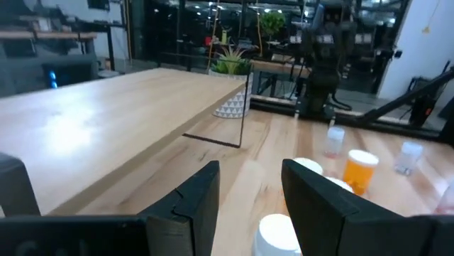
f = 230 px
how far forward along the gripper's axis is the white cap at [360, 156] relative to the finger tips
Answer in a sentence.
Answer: Counting only the direction the gripper points, the white cap at [360, 156] is ahead of the jaw tips by 239 mm.
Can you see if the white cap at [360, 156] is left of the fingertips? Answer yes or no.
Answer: no
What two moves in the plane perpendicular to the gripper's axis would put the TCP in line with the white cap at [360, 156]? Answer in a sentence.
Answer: It's 202 mm to the right and 111 mm down in the gripper's frame.
